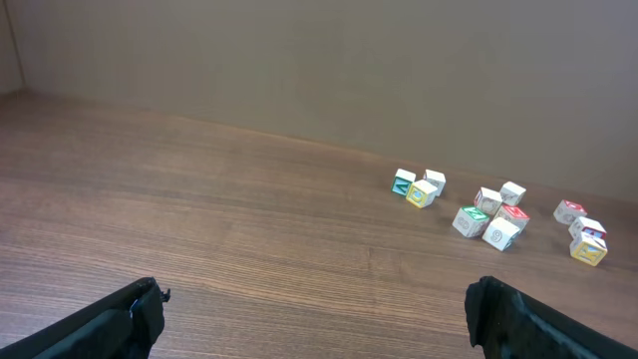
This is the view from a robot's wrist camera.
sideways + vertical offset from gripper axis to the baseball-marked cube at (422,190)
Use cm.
Right by 15.2 cm, down by 15.4 cm
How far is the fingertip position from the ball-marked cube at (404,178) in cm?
43.0 cm
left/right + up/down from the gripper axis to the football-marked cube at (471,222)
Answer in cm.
Right by 20.5 cm, down by 17.3 cm
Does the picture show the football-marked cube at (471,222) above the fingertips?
Yes
